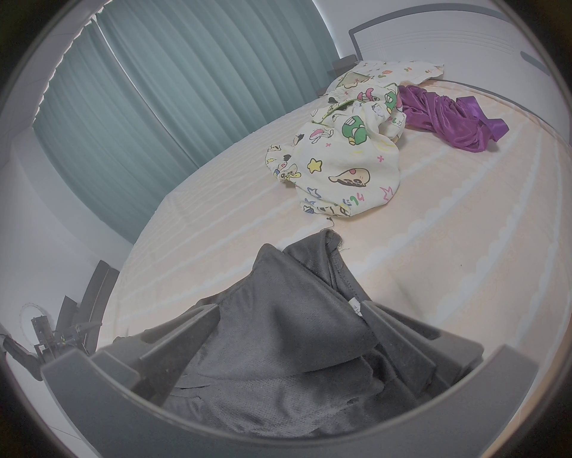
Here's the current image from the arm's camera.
Operator: What depth does the camera see the spot at pixel (335, 175) at? (in cm) Just the number.
Robot: 19.1
Operator: Measure how far the spot at pixel (405, 143) and the spot at pixel (224, 97) are from each other. (in cm) Just the number.
Robot: 146.2
Operator: Which has the larger depth value, the spot at pixel (209, 126) or the spot at pixel (155, 204)?
Robot: spot at pixel (155, 204)
Operator: distance from camera to the spot at pixel (316, 237)? (in cm) Just the number.
Robot: 16.7
